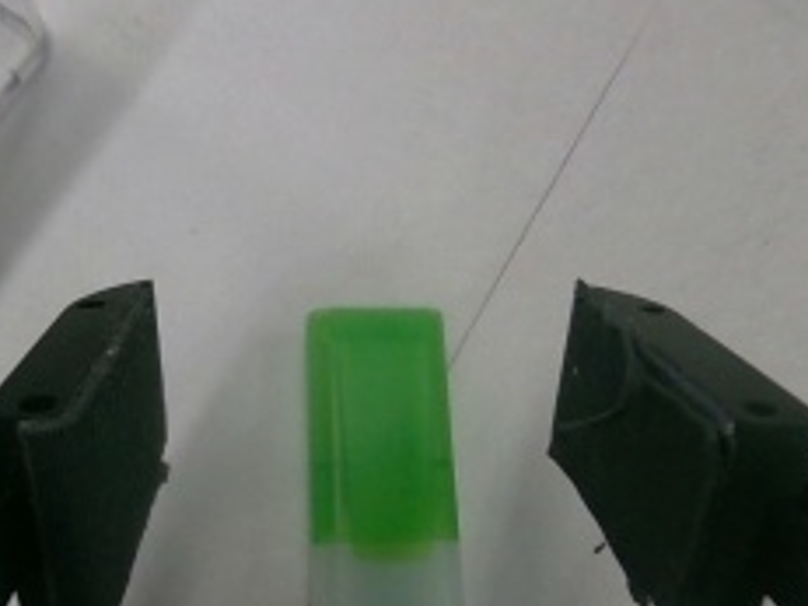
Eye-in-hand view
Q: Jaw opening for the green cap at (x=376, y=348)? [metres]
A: 0.022m
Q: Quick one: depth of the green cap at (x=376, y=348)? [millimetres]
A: 124mm
